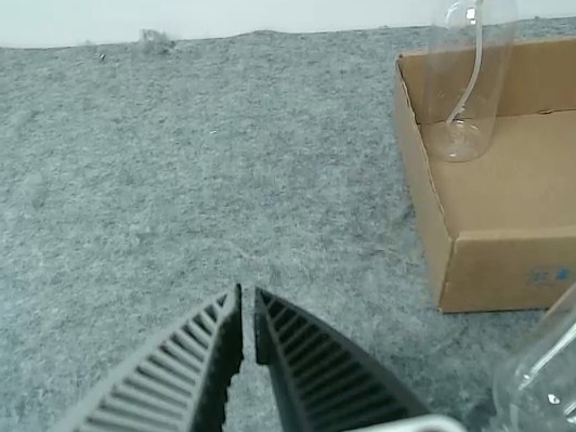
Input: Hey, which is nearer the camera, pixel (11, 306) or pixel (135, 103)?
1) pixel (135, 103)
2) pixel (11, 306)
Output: 2) pixel (11, 306)
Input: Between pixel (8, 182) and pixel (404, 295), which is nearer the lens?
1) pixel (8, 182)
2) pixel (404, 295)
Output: 2) pixel (404, 295)
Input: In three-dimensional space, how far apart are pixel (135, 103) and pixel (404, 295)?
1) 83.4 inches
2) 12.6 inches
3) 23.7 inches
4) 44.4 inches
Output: 2) 12.6 inches
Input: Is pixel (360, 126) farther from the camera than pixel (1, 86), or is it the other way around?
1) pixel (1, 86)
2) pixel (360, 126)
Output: 1) pixel (1, 86)
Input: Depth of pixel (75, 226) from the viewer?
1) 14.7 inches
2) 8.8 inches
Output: 1) 14.7 inches
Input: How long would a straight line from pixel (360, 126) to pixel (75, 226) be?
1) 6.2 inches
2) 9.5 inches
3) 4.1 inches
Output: 2) 9.5 inches
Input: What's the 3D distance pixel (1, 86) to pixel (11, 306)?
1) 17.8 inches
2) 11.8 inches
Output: 2) 11.8 inches
